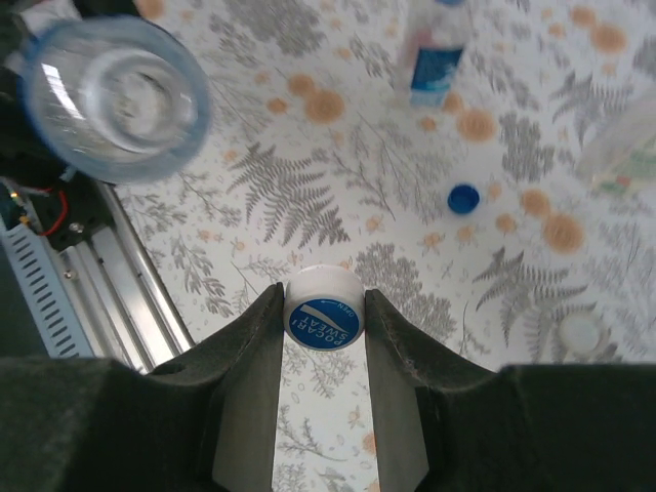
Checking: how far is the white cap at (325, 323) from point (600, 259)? Around 374 millimeters.
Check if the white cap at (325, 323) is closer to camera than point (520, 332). Yes
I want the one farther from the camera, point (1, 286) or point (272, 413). Point (1, 286), by depth.
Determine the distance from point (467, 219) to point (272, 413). Best guess: 349 millimeters.
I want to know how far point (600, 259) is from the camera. About 397 millimeters from the camera.
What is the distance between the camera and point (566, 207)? I'd estimate 414 millimeters.
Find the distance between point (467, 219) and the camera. Close to 418 millimeters.
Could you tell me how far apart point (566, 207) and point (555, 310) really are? It's about 109 millimeters.
